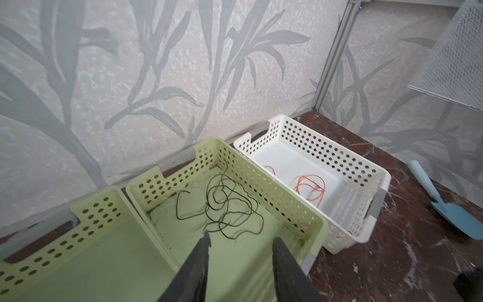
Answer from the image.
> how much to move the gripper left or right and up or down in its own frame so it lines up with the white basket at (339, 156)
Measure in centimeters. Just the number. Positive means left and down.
[-25.8, 12.4]
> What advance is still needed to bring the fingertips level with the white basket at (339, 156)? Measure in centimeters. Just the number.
32.3
